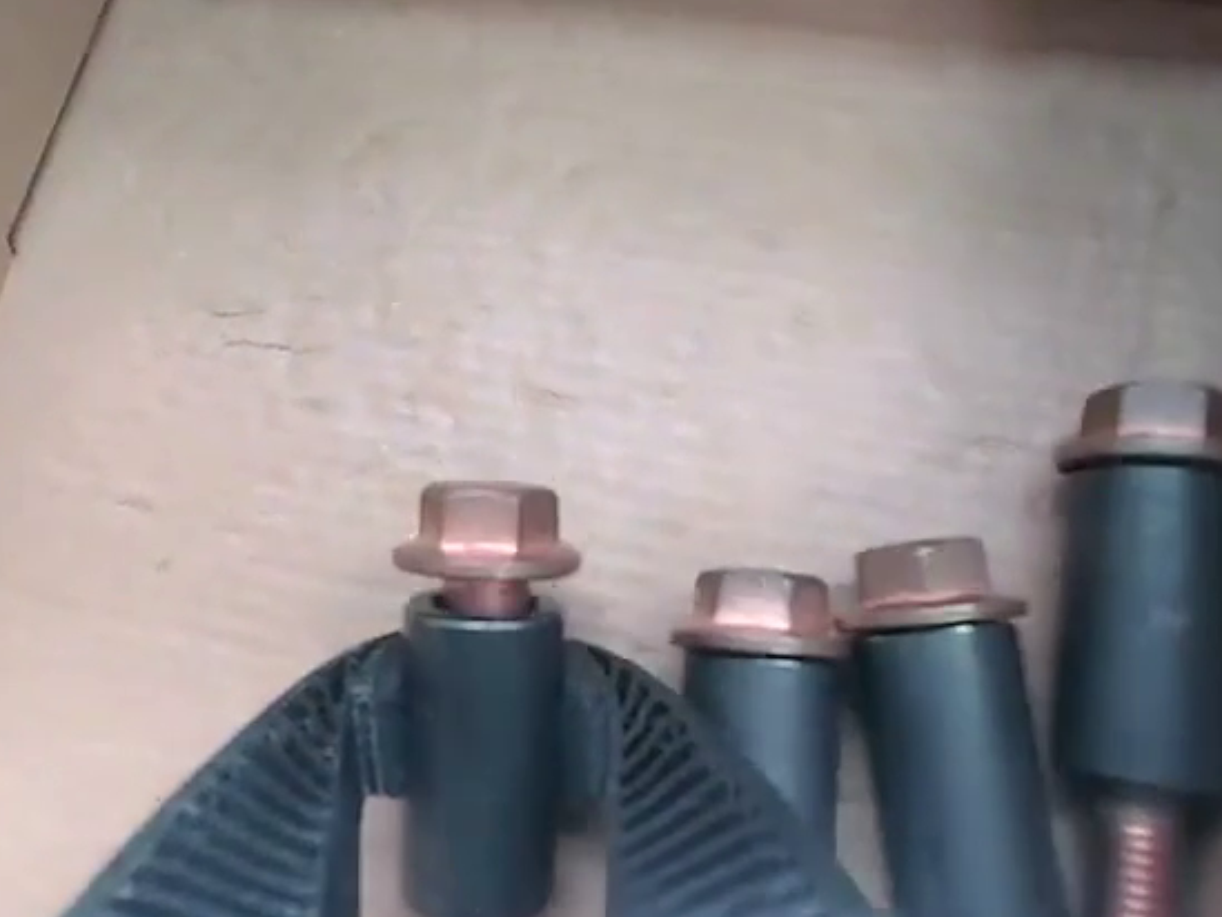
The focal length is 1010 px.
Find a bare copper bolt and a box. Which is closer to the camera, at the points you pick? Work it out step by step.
Bare copper bolt: pixel (757, 613), depth ≈ 12.7 cm
Box: pixel (762, 248), depth ≈ 15.3 cm
Comparison: 12.7 < 15.3
Answer: bare copper bolt
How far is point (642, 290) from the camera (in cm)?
15.5
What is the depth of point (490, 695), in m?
0.112
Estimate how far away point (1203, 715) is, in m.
0.119
